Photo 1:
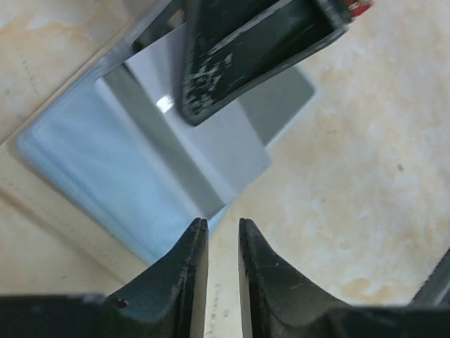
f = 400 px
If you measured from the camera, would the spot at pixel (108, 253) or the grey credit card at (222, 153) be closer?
The nearer one is the spot at pixel (108, 253).
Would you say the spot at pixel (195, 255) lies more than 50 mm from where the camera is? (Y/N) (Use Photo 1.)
Y
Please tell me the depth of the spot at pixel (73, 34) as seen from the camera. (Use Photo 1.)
Maybe 184 mm.
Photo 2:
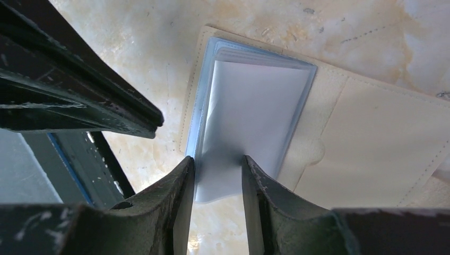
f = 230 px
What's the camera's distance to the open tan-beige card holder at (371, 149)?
The camera is 142 mm from the open tan-beige card holder at (371, 149).
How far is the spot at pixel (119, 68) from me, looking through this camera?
That's 203 mm.
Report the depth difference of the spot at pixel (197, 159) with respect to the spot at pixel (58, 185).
Roughly -152 mm.
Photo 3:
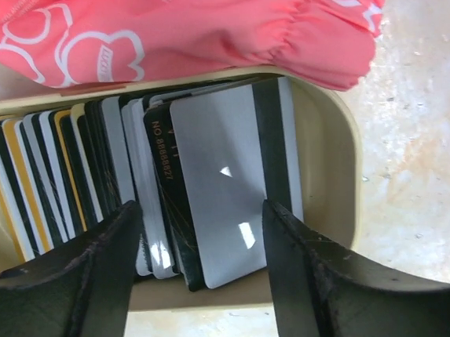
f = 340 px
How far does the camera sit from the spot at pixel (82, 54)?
96 mm, roughly.
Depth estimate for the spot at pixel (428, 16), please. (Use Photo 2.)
Close to 113 mm.
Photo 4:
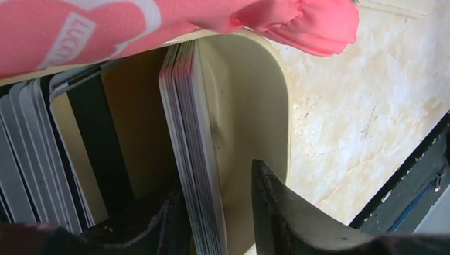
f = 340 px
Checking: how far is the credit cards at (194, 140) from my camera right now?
102 mm.
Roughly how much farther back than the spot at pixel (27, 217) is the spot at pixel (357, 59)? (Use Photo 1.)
By about 140 mm.
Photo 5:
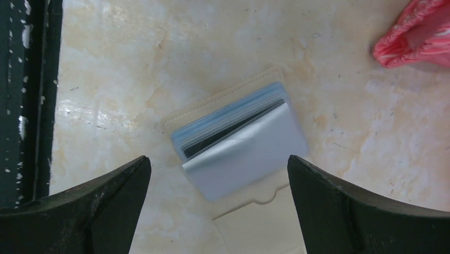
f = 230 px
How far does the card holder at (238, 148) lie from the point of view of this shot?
It's about 174 mm away.
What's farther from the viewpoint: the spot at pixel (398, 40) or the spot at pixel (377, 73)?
That's the spot at pixel (377, 73).
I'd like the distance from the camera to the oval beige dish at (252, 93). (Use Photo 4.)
The oval beige dish at (252, 93) sits about 140 mm away.
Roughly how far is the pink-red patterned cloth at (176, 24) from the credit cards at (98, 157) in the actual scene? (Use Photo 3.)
They're about 78 mm apart.
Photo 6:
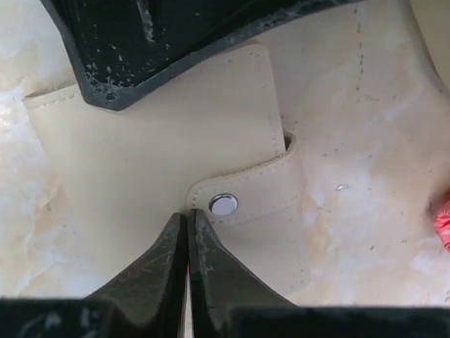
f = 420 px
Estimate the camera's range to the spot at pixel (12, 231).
The depth is 150 mm.
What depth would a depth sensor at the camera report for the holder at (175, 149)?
Approximately 135 mm.
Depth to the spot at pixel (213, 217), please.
Depth: 145 mm.
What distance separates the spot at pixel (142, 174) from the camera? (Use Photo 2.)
Its depth is about 234 mm.
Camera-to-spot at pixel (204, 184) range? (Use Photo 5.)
It's roughly 180 mm from the lens.
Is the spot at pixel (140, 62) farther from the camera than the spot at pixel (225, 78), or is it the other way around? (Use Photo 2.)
I'd go with the spot at pixel (140, 62).
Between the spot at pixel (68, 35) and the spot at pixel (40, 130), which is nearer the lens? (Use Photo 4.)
The spot at pixel (68, 35) is nearer.
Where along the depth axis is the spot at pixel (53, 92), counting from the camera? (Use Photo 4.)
The spot at pixel (53, 92) sits about 91 mm away.
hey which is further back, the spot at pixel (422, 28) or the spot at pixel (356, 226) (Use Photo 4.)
Probably the spot at pixel (356, 226).
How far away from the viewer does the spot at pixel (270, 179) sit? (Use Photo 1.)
The depth is 235 mm.
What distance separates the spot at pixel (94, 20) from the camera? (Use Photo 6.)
Roughly 96 mm.
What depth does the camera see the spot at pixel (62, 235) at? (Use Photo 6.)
Close to 156 mm.
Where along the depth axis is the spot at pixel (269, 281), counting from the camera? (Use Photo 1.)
88 mm from the camera.
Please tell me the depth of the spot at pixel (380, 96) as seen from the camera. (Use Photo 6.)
The spot at pixel (380, 96) sits about 173 mm away.
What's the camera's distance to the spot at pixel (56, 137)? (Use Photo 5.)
Somewhere near 172 mm.
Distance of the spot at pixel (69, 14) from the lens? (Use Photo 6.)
I'd say 95 mm.
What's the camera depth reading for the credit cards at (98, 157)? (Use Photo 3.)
Looks like 141 mm.
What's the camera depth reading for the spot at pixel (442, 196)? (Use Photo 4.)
That's 457 mm.
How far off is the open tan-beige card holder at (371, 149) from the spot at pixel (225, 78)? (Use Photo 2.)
102 mm or so.
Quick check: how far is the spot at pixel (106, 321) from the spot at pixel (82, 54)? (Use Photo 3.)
I get 77 mm.
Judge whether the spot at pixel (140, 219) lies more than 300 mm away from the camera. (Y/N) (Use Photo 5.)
N
